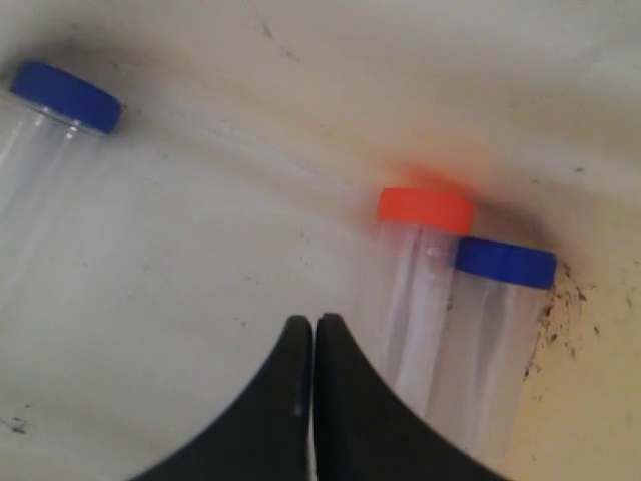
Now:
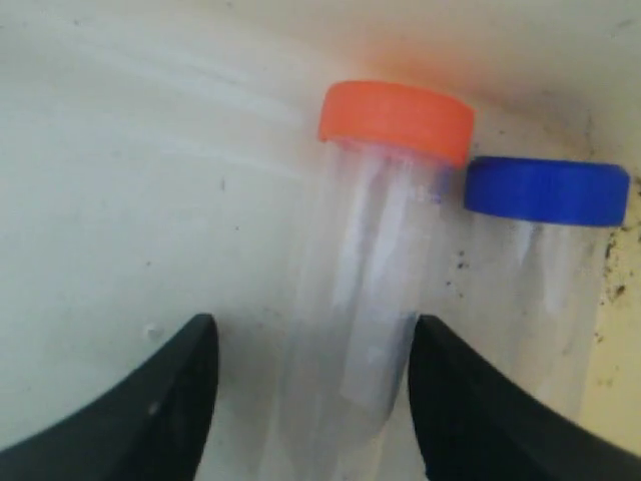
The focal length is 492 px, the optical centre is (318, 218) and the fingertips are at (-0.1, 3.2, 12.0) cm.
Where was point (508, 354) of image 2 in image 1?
[476, 367]
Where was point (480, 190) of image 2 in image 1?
[466, 258]
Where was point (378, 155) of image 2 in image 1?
[414, 231]
